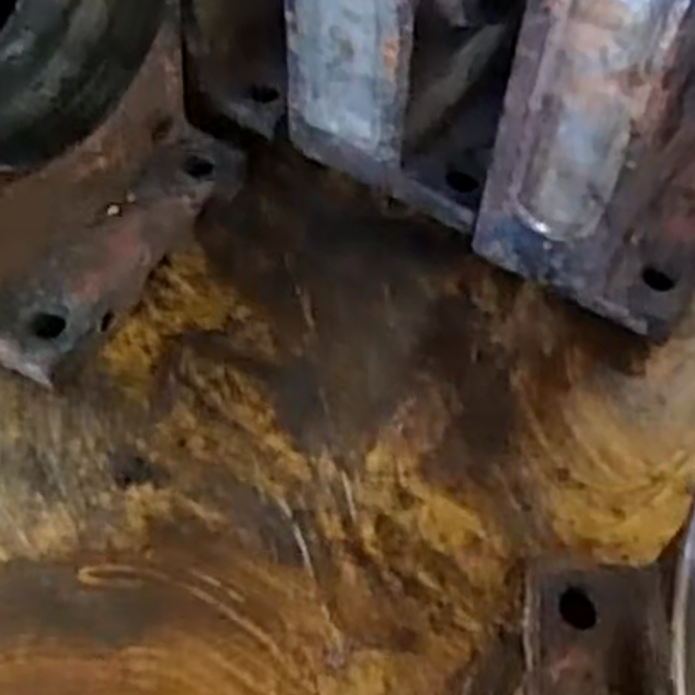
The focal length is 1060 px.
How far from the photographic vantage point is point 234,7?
71.4 centimetres

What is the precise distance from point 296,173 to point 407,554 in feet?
0.956

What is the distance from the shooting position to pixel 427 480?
0.601 m

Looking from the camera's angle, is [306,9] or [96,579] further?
[306,9]

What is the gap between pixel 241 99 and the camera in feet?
2.376

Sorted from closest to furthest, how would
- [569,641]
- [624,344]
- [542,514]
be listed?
1. [569,641]
2. [542,514]
3. [624,344]

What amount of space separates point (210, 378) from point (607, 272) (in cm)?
24.9

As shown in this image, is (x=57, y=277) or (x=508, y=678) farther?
(x=57, y=277)

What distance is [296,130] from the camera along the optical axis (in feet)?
2.374

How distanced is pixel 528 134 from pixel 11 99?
289 millimetres

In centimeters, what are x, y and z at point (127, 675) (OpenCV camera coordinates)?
(-11.1, 16.5, 52.9)

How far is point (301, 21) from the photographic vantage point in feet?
2.069

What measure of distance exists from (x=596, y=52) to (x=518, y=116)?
0.070 m

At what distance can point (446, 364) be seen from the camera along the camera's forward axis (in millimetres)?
654

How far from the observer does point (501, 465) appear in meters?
0.613

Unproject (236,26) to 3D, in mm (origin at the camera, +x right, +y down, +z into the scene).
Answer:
(-76, -220, 726)

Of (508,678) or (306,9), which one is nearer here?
(508,678)

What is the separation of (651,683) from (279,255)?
341 mm

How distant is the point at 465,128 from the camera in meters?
0.730

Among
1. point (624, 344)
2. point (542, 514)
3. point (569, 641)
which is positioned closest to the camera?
point (569, 641)

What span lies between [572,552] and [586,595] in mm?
45

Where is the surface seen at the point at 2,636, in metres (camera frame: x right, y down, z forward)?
(-0.176, 0.147, 0.534)

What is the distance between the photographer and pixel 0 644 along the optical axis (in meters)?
0.532
